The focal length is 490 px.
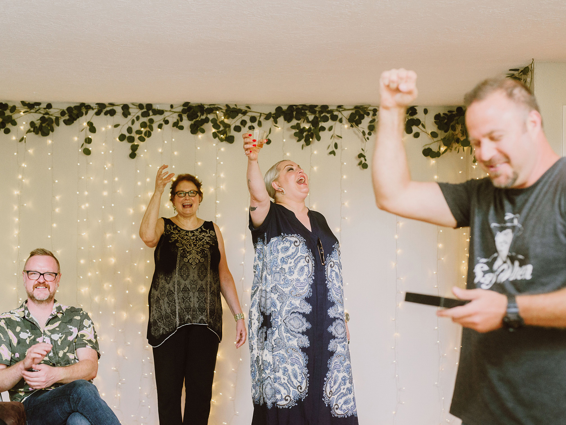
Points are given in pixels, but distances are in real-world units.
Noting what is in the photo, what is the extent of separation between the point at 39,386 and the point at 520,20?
2628 millimetres

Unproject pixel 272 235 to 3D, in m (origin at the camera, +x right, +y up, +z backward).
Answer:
(-0.05, -0.11, -2.31)

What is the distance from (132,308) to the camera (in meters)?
3.50

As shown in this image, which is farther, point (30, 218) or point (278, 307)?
point (30, 218)

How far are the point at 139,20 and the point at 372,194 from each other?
80.1 inches

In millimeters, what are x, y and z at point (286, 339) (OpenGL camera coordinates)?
(15, -570, -2219)

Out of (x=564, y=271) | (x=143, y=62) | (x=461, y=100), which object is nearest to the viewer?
(x=564, y=271)

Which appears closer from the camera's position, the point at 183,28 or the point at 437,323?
the point at 183,28

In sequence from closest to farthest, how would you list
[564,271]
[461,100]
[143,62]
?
1. [564,271]
2. [143,62]
3. [461,100]

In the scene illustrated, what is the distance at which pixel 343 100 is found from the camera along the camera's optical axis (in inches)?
136

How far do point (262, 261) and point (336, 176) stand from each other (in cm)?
144

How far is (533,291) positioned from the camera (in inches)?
38.6

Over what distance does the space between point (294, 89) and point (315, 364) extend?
5.89 feet

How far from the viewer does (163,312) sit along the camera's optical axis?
9.50 feet

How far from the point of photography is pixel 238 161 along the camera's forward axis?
3.58 meters

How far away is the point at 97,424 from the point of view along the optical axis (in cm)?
207

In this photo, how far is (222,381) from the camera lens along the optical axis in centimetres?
347

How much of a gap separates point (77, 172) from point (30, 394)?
1837mm

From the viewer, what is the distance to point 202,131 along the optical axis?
11.8 ft

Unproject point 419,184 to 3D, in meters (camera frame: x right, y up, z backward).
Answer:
(0.32, 0.07, -1.16)

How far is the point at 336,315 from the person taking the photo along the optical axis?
2.31 metres

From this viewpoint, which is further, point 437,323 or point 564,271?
point 437,323

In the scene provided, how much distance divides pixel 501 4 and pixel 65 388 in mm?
2464
